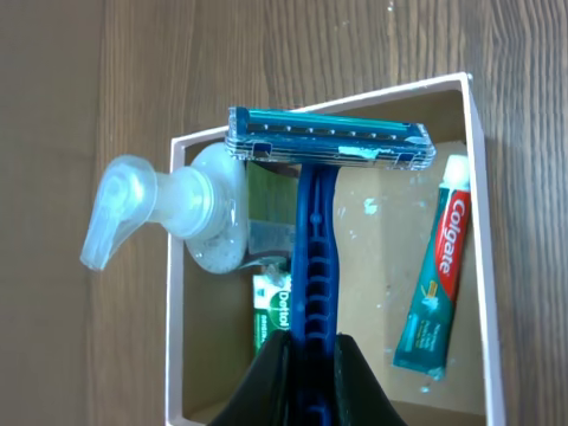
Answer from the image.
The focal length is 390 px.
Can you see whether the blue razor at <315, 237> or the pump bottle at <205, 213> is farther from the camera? the pump bottle
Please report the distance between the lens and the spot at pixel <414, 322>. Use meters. 0.249 m
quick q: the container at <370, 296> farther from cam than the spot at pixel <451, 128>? yes
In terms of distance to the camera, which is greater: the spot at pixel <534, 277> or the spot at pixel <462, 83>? the spot at pixel <534, 277>
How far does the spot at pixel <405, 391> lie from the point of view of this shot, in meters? 0.263 m
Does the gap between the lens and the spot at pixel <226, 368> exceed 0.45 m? no
